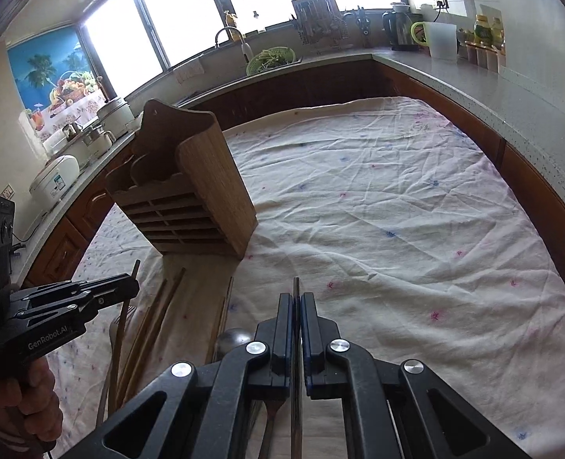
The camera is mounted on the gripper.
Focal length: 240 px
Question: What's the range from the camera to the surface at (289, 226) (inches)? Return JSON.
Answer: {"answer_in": 10.8}

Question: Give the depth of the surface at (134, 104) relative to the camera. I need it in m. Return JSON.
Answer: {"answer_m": 1.631}

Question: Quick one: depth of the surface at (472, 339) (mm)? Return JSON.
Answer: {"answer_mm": 126}

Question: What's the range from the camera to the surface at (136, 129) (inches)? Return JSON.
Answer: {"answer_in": 49.7}

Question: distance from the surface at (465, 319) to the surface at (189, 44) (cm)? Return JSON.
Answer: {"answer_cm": 223.3}

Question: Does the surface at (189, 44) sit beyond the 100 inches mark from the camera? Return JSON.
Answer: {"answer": false}

